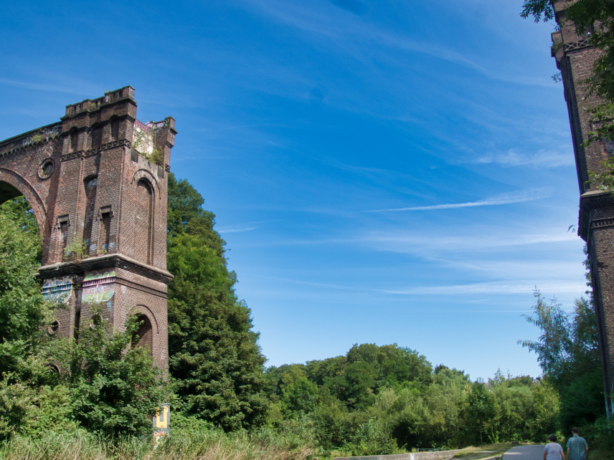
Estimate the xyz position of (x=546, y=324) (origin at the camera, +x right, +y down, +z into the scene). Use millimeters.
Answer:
(17080, 6818, 36886)

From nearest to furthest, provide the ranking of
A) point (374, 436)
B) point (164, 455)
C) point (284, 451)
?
point (164, 455) → point (284, 451) → point (374, 436)

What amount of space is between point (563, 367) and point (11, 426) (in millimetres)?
29550

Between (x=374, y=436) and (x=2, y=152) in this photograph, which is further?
(x=374, y=436)

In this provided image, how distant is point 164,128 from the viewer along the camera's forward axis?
78.6ft

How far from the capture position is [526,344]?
37.0 metres

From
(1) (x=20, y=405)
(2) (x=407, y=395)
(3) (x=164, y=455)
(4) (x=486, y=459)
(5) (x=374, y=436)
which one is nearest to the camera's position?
(1) (x=20, y=405)

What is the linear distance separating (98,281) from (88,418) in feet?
19.3

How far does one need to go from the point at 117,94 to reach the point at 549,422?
40.5 meters

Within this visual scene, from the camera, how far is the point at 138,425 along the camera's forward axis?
16110mm

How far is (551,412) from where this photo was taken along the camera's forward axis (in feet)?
142

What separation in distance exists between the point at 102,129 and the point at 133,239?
203 inches

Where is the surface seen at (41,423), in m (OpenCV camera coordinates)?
(-7.35, 5.34, 13.69)

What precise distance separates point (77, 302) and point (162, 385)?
492cm

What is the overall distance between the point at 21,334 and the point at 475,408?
36884 millimetres

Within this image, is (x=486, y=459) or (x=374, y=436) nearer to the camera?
(x=486, y=459)

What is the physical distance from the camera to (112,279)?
19275mm

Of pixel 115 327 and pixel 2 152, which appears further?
pixel 2 152

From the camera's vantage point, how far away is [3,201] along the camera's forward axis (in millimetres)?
26588

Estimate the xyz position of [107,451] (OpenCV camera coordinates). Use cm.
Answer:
(-588, 653, 1460)

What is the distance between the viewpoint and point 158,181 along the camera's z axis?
22923mm

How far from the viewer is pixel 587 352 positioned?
28981 millimetres

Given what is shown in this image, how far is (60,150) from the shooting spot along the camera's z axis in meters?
22.7
